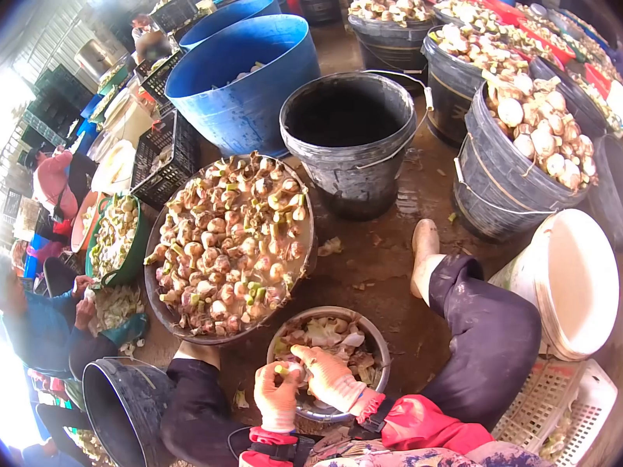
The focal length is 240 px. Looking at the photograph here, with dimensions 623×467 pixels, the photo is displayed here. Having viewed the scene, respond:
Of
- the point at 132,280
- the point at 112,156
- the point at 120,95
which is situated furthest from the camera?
the point at 120,95

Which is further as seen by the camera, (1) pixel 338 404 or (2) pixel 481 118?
(2) pixel 481 118

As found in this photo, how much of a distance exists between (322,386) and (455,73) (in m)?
0.82

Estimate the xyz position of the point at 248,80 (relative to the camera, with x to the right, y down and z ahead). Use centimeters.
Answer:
(-18.5, -44.9, 59.1)

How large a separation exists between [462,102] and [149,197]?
1360 millimetres

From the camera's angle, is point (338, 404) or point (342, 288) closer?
point (338, 404)

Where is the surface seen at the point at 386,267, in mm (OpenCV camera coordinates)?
(232, 106, 719)

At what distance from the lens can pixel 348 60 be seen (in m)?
1.80

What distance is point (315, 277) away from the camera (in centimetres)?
74.4

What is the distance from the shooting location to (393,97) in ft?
1.76

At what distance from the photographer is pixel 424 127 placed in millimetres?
860

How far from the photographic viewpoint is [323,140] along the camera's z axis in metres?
0.68

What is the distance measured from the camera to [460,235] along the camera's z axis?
0.67m

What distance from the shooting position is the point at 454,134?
71.4cm

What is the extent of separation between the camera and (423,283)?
1.810ft

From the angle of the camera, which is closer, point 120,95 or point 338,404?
point 338,404

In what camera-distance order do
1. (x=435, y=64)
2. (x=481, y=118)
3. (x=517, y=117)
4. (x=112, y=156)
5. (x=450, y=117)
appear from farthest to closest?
(x=112, y=156)
(x=450, y=117)
(x=435, y=64)
(x=481, y=118)
(x=517, y=117)

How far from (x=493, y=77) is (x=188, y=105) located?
880 millimetres

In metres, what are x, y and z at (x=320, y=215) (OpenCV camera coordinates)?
(0.029, -0.062, 0.828)

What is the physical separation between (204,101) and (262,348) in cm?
81.0

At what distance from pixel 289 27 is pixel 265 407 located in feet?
4.24

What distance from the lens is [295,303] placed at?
2.407 ft

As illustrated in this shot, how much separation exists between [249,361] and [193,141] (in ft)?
3.61
